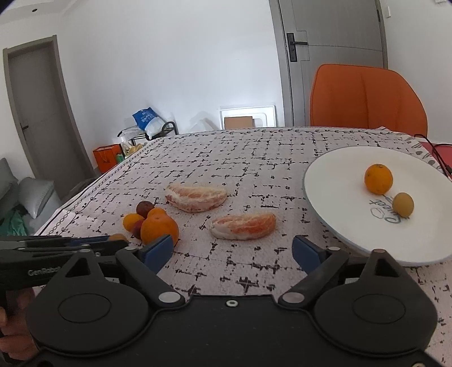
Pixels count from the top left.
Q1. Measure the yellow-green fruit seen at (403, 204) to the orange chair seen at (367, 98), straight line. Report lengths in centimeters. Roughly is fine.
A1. 61 cm.

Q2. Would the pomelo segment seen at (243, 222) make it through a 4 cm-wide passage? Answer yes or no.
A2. Yes.

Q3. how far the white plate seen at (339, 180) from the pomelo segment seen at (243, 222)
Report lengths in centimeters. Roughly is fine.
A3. 13 cm.

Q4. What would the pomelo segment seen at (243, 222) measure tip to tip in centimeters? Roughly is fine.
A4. 7 cm.

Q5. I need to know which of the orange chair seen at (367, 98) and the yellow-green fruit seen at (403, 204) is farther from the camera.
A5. The orange chair.

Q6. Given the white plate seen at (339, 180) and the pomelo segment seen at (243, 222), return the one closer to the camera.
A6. The pomelo segment.

